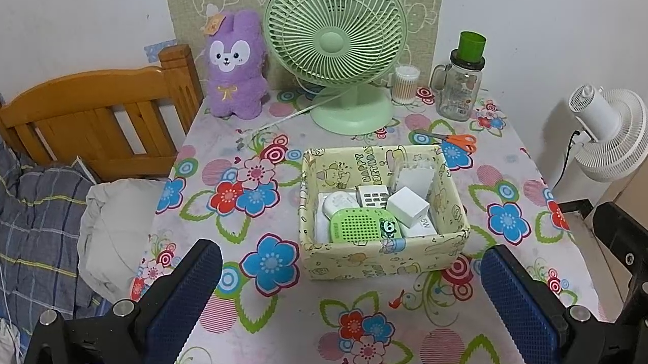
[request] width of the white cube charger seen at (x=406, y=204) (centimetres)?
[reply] 5.0 cm
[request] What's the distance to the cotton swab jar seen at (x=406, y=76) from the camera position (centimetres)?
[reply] 64.4 cm
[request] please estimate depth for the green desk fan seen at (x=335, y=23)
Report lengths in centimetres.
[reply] 40.9 cm
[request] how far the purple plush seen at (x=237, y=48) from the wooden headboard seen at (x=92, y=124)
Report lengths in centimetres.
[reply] 55.4 cm
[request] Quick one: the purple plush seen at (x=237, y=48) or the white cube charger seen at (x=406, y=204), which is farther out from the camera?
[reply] The purple plush
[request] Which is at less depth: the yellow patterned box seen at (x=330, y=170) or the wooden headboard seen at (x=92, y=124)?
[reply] The yellow patterned box
